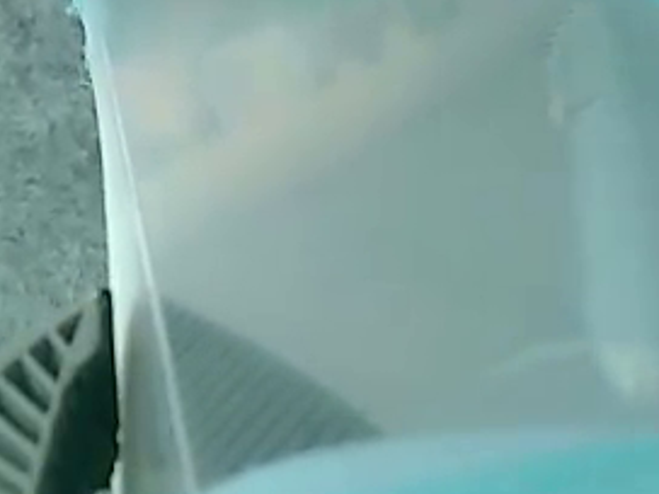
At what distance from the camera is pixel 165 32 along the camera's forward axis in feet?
0.648

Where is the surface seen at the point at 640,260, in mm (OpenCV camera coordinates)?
(54, 2, 196)

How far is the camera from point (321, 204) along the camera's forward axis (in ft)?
0.621

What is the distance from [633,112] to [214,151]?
7.5 cm

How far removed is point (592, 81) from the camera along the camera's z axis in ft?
0.652

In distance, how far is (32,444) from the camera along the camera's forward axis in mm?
92

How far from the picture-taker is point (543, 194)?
0.197 metres

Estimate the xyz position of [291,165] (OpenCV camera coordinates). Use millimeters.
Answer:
(-7, -14, 191)

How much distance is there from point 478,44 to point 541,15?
0.012 metres

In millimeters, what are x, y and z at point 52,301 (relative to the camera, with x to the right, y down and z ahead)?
(-66, 13, 257)

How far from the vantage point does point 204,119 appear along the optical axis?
19.2 centimetres

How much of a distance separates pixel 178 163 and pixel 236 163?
0.40 inches

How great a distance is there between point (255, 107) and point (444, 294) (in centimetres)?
4.7

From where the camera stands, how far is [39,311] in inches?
10.11

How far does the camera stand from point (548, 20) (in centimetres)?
19.7

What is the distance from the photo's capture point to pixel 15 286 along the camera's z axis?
0.257 m
